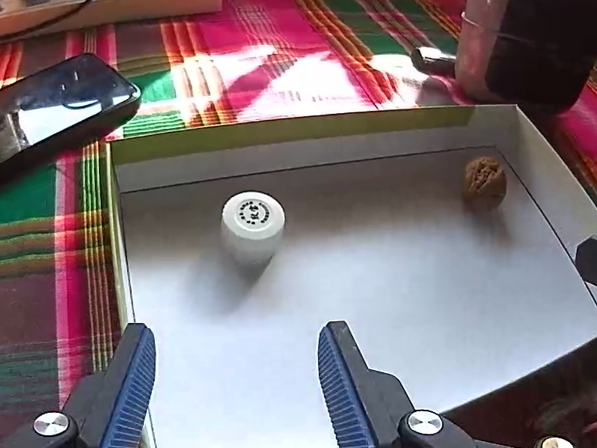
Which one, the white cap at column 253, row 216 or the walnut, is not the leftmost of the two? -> the walnut
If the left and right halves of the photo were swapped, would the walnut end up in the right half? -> no
